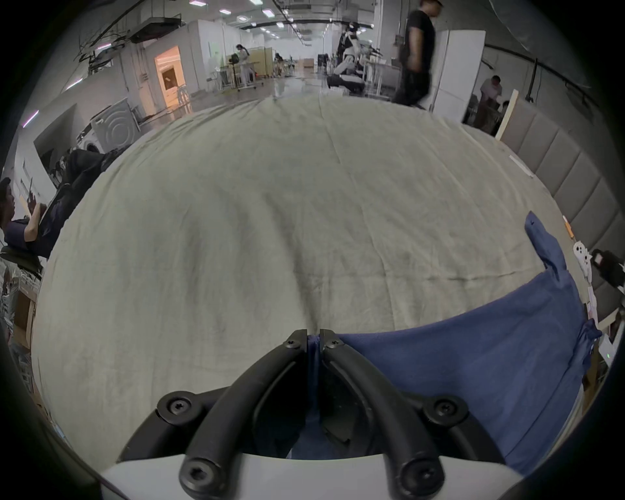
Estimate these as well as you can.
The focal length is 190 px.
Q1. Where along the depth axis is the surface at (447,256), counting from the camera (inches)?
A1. Close to 6.4 inches.

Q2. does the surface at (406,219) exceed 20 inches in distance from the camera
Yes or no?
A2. No

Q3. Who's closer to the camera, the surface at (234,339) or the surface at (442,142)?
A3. Going with the surface at (234,339).

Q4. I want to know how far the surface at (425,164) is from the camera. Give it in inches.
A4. Close to 10.4 inches.

